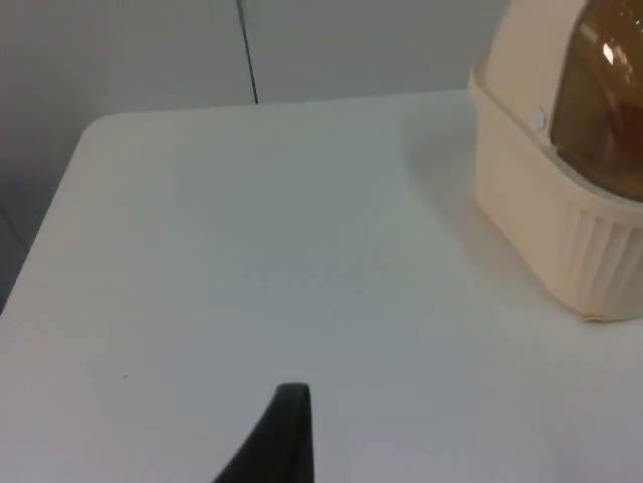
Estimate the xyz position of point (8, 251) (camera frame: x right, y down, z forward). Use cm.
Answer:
(-48.4, -0.3, 95.0)

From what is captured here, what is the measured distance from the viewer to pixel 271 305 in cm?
53.7

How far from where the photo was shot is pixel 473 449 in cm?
42.9

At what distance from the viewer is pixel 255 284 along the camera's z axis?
556 millimetres

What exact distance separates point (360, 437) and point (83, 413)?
0.21 m

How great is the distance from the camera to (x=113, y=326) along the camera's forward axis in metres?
0.53

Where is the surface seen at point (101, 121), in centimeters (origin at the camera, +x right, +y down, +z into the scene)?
(-28.0, -16.4, 77.7)

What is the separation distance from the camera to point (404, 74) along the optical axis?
765mm

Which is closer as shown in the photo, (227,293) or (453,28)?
(227,293)

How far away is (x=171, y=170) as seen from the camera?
2.274 ft

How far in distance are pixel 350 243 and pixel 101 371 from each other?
0.25 metres

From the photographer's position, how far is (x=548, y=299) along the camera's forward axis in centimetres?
52.3

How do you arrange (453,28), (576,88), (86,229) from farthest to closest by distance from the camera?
(453,28), (86,229), (576,88)

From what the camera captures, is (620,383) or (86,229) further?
(86,229)

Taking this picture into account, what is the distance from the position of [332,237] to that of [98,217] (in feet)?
0.80

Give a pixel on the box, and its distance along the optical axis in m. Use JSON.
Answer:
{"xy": [563, 222], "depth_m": 0.469}

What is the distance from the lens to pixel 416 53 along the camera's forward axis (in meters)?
0.74

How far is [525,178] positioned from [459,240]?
0.10m
